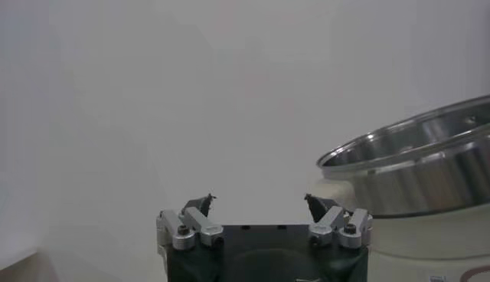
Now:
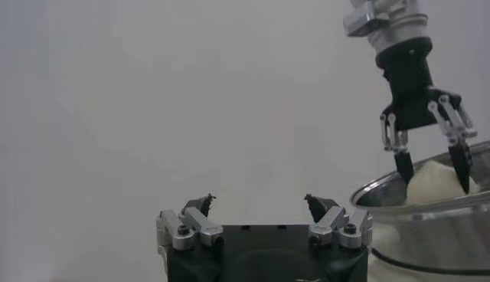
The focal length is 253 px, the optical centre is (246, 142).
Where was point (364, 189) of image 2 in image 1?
[331, 154]
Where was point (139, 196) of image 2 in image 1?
[115, 168]
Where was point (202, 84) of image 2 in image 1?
[175, 54]
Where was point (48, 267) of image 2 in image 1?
[24, 240]
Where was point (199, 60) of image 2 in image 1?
[171, 28]
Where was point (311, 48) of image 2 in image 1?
[285, 19]
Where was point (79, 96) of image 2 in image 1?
[43, 66]
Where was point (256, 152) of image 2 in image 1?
[231, 122]
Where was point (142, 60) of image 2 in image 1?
[110, 27]
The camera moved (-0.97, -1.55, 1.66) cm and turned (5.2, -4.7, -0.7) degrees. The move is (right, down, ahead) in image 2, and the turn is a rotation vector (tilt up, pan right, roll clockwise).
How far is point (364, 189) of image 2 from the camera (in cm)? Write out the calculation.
Match in image 1: (331, 154)
Lens distortion: small
With the camera's turn undone = (331, 154) rotated by (-5.2, 4.7, 0.7) degrees = (355, 179)
Shift in y = 179 − 189 = -10 px
Pixels from centre = 179 − 142 = 37 px
Depth = (focal length × move down − pixels from centre × move ahead) ÷ shift = (253 × (-1.55) − 37 × 1.66) ÷ (-10) = (-392.15 − 61.42) ÷ (-10) = -453.57 ÷ (-10) = 45.4 cm
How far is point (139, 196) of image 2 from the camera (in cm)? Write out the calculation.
Match in image 1: (115, 168)
Lens distortion: small
With the camera's turn undone = (115, 168) rotated by (-5.2, 4.7, 0.7) degrees = (138, 189)
Shift in y = 189 − 196 = -7 px, too small to triangulate
Depth by eye ≈ 59.7 cm
